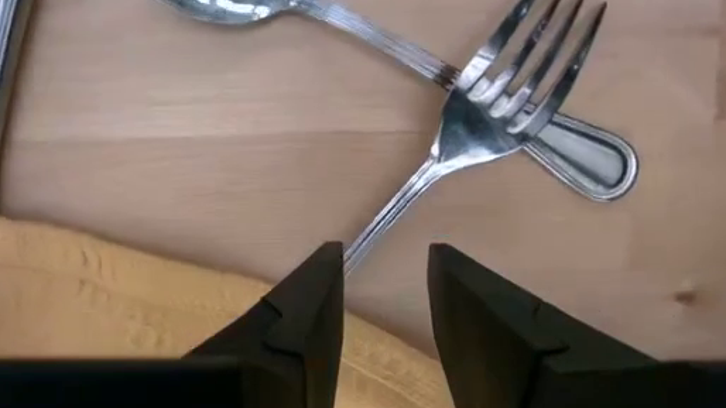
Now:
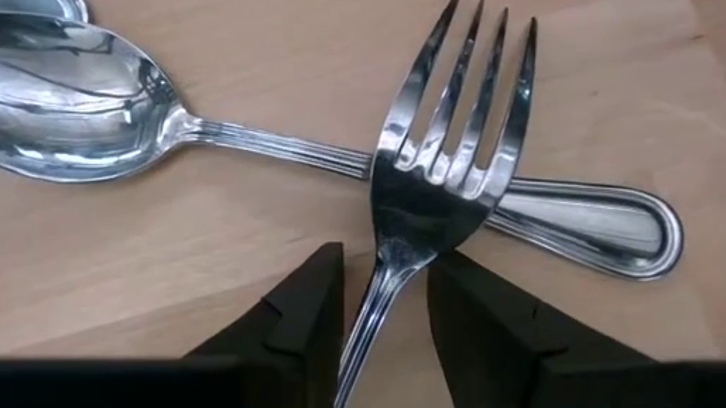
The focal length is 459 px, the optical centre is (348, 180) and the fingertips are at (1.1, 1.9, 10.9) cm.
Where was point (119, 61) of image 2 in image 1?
out of view
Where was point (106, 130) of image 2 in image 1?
out of view
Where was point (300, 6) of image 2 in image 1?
out of view
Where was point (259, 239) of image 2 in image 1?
[335, 99]
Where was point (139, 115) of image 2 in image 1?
out of view
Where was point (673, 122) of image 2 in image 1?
[665, 93]
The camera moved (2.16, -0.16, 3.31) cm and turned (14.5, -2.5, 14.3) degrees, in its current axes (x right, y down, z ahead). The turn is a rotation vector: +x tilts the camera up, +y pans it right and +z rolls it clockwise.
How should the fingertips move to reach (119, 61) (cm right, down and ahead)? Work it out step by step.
Match in image 1: out of view, so can't triangulate
Depth ≈ 11.2 cm
Right of the camera = (x − centre x) × depth ÷ focal length = (119 − 348) × 11.2 ÷ 459 = -5.6 cm
Down from the camera = (y − centre y) × depth ÷ focal length = (61 − 180) × 11.2 ÷ 459 = -2.9 cm
From the fingertips = (right, down, depth) − fingertips = (-5.6, -2.9, 11.2) − (1.1, 1.9, 10.9) = (-6.7, -4.8, 0.3) cm
Would closing now pinch that exact spot? no
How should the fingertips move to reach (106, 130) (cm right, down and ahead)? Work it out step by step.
Match in image 1: out of view, so can't triangulate
Depth ≈ 11.0 cm
Right of the camera = (x − centre x) × depth ÷ focal length = (106 − 348) × 11.0 ÷ 459 = -5.8 cm
Down from the camera = (y − centre y) × depth ÷ focal length = (130 − 180) × 11.0 ÷ 459 = -1.2 cm
From the fingertips = (right, down, depth) − fingertips = (-5.8, -1.2, 11.0) − (1.1, 1.9, 10.9) = (-6.9, -3.1, 0.1) cm
Would closing now pinch that exact spot? no
